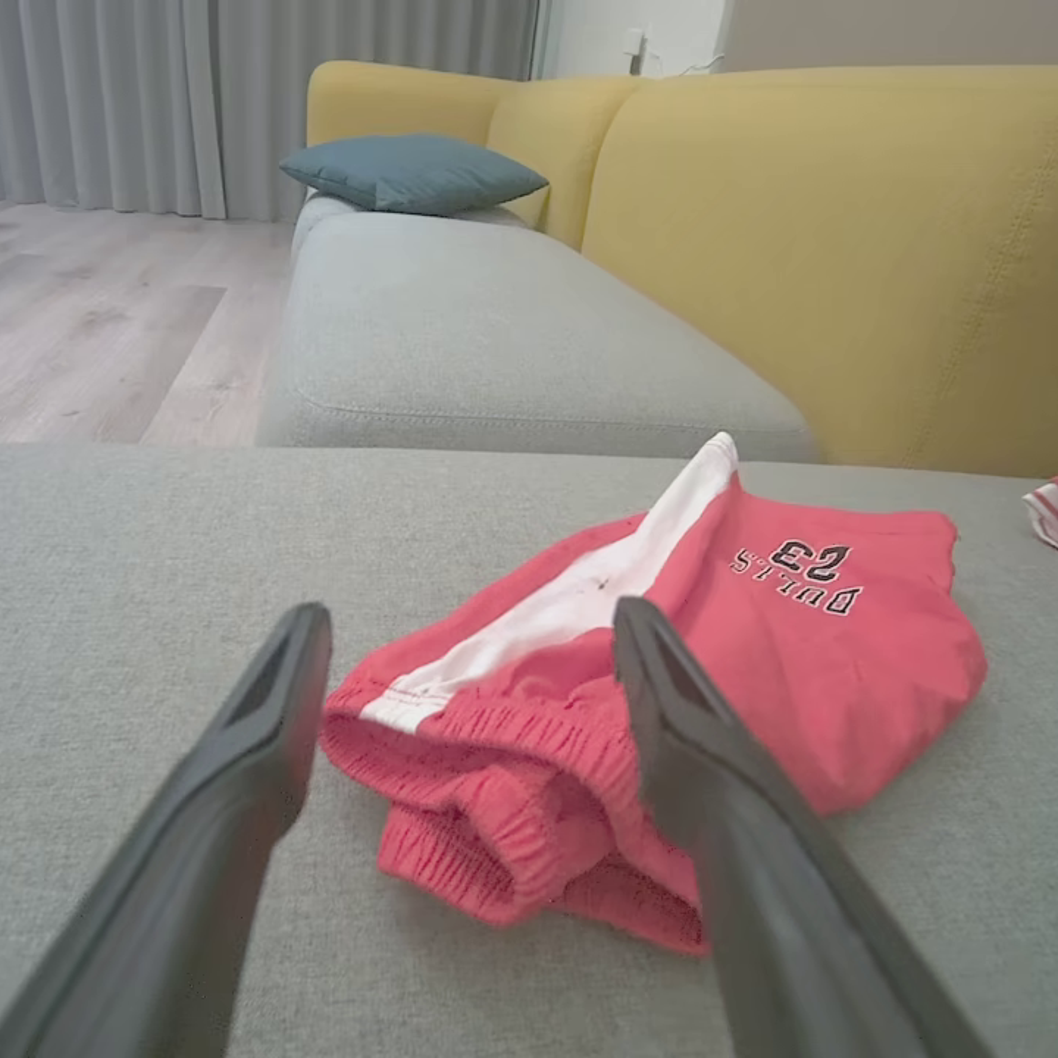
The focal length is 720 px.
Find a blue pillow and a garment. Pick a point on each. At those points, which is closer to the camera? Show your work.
Blue pillow: at (398, 174), depth: about 156.1 cm
Garment: at (476, 722), depth: about 19.6 cm
Comparison: 19.6 < 156.1
Closer to the camera: garment
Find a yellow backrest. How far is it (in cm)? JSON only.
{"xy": [954, 237], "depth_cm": 62.4}
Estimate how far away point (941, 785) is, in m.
0.255
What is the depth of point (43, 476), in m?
0.400
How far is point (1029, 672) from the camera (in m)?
0.311
